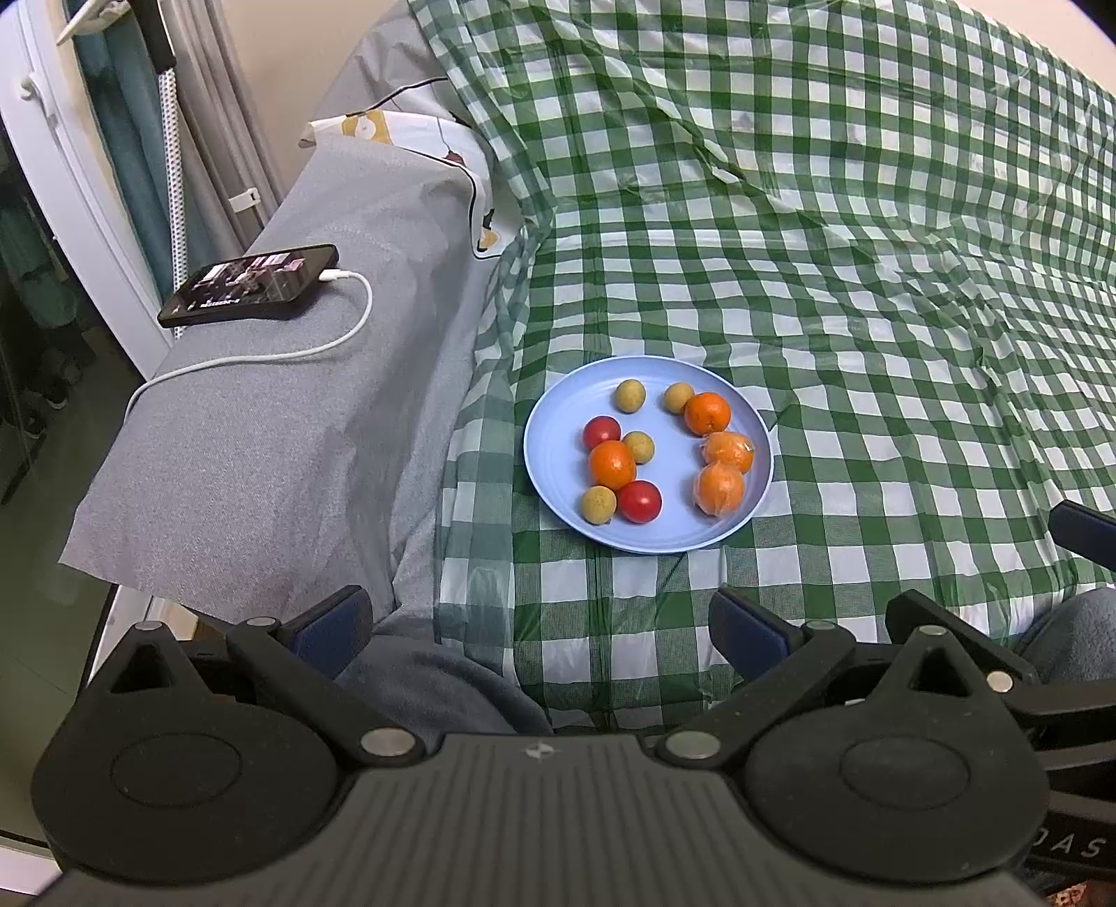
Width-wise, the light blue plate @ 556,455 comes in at 0.194 m.
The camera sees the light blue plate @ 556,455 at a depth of 0.409 m.
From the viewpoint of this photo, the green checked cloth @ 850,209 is 0.593 m away.
